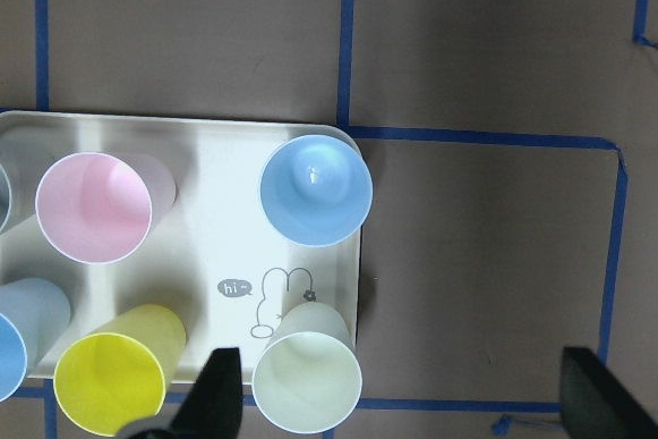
With the camera's rightward direction counted as positive, is the sideways correction the gripper needs to line up with the blue cup located at (315,192) negative or positive? Return JSON.
Answer:
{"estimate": "negative"}
If I rotate the picture 90 degrees clockwise, is the gripper below or above the blue cup located at (315,192)? Return JSON.
Answer:
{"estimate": "below"}
